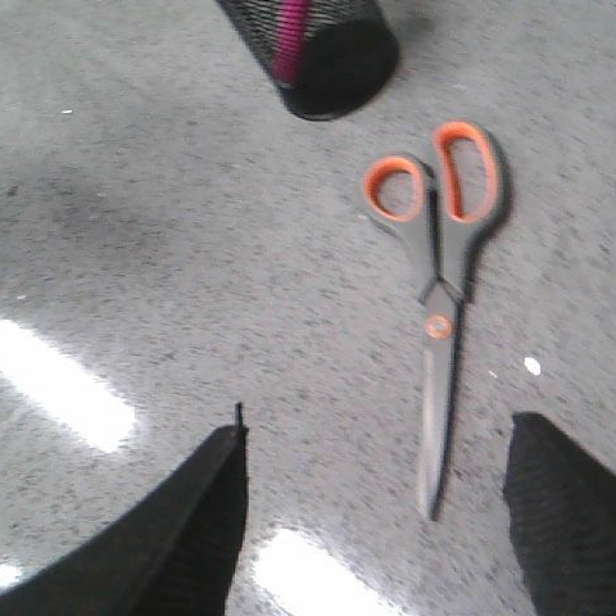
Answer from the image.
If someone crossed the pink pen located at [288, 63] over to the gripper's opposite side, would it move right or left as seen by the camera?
Right.
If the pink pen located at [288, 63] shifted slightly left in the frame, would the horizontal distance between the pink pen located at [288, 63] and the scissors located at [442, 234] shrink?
No.
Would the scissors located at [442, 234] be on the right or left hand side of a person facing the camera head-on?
Left.
